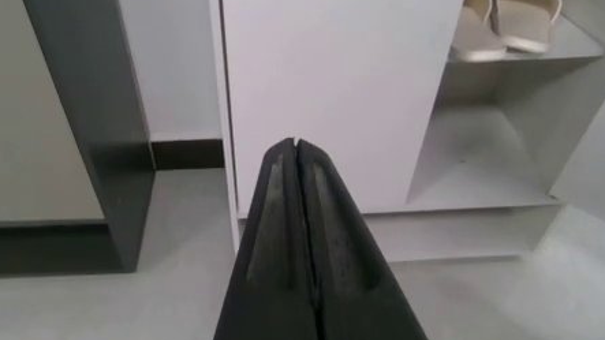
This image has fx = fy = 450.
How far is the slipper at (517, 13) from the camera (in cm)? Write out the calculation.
True span ≈ 7.5 cm
Edge pixels: (496, 8), (553, 22)
Span in the image = sqrt((553 - 496)^2 + (22 - 8)^2) = 59 px
Distance = focal length * true span / span in the image = 450 * 7.5 / 59 = 57.2 cm
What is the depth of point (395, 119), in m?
0.540
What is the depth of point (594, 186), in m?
0.597
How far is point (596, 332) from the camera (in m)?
0.650
